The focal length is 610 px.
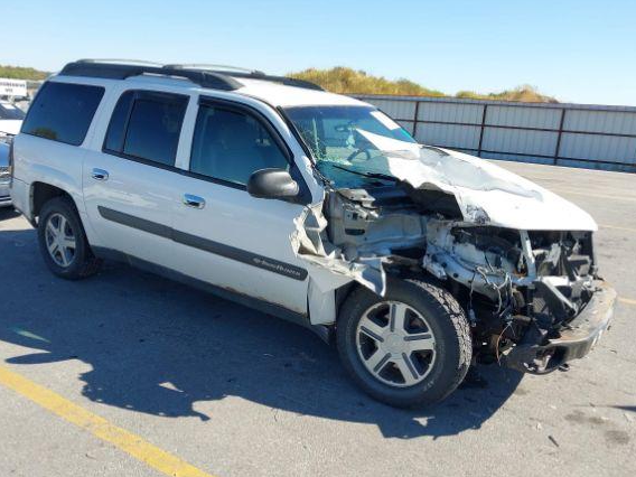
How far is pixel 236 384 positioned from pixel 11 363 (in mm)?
1532

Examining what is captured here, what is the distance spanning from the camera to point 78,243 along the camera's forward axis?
5446 mm

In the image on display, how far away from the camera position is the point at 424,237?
3808 millimetres

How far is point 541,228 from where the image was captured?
11.8 feet

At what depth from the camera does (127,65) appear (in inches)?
212

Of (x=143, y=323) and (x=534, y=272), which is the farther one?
(x=143, y=323)

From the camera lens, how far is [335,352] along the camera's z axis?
4448mm

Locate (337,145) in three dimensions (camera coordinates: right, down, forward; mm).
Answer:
(139, -668, 4358)

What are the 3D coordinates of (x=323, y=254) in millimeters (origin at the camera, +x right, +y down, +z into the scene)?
(30, 99, 3710)

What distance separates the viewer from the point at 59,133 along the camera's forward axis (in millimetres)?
5504

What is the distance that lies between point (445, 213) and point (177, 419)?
6.56 ft

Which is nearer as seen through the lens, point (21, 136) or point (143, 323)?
point (143, 323)

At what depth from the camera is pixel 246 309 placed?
17.0 ft

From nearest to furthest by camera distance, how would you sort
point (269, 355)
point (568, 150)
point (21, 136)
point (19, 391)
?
point (19, 391)
point (269, 355)
point (21, 136)
point (568, 150)

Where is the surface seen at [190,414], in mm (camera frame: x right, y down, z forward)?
(-735, 1020, 3487)

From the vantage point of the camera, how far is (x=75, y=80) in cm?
559

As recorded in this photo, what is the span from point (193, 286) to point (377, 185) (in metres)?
1.67

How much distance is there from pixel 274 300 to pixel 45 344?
1703 mm

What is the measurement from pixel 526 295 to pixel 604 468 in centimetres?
98

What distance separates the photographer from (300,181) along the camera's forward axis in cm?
387

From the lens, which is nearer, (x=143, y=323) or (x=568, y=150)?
(x=143, y=323)

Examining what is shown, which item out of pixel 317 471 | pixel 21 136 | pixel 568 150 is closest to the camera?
pixel 317 471

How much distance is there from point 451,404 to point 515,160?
22733 millimetres
